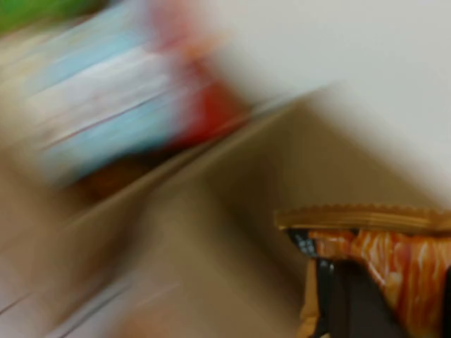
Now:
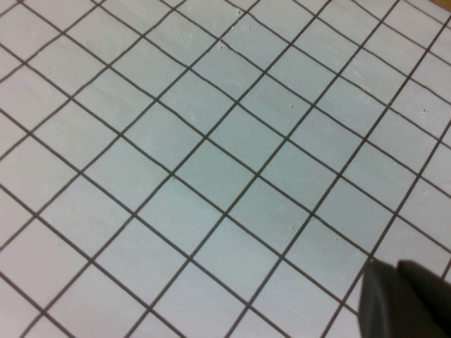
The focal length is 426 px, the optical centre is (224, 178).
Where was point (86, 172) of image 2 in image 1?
out of view
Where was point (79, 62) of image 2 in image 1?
out of view
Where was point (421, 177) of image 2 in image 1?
out of view
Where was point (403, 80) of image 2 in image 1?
out of view
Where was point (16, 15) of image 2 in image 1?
out of view
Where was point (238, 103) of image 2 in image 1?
out of view
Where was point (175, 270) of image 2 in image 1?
out of view
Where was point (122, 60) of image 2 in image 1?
out of view
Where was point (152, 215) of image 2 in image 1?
out of view
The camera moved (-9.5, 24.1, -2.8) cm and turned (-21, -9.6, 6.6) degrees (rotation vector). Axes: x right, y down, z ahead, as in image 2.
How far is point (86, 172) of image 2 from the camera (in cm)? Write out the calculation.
In image 1: out of view, so can't triangulate
Depth by eye: about 30.1 cm
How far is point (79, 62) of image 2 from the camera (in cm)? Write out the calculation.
In image 1: out of view, so can't triangulate
Depth by eye: about 33.7 cm
